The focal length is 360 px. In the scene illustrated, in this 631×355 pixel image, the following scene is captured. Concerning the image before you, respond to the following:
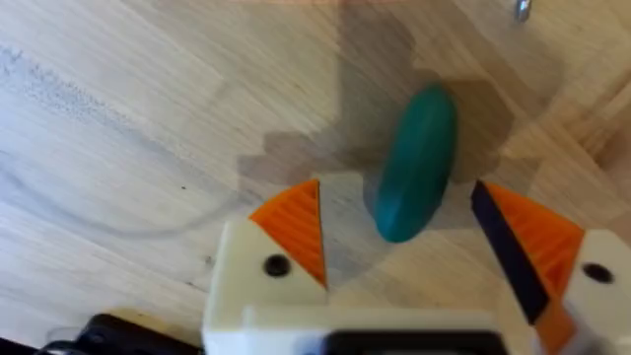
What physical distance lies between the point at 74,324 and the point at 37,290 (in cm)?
4.0

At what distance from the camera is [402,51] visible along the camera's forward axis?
170 mm

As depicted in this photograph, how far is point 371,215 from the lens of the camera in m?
0.222

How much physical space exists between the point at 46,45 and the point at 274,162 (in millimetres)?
116

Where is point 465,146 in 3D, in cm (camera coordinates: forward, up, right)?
(19.9, 1.9, 8.5)

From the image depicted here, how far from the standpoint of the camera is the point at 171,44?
163 mm

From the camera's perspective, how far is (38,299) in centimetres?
24.7

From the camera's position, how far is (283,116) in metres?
0.184

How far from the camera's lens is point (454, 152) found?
17.4 centimetres

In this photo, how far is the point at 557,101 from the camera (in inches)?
7.41

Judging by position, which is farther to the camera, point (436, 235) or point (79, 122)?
point (436, 235)

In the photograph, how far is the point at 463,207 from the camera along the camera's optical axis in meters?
0.222

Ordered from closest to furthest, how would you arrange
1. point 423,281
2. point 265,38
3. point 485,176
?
point 265,38 < point 485,176 < point 423,281

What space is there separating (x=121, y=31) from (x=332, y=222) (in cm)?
14.8

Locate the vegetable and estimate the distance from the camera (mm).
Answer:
(418, 161), 169 mm

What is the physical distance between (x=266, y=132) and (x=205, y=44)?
0.051 metres

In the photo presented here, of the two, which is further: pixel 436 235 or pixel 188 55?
pixel 436 235

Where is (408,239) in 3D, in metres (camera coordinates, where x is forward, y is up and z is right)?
(0.202, -0.033, 0.054)
